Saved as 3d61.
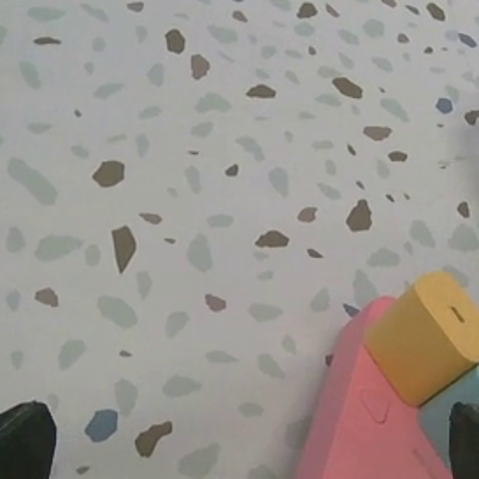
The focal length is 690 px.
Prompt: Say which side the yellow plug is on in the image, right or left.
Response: Right.

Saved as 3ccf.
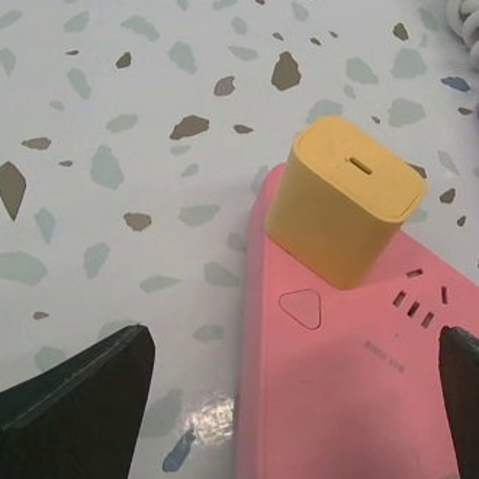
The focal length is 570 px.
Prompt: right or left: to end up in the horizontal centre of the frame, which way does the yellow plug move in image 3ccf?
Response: Left.

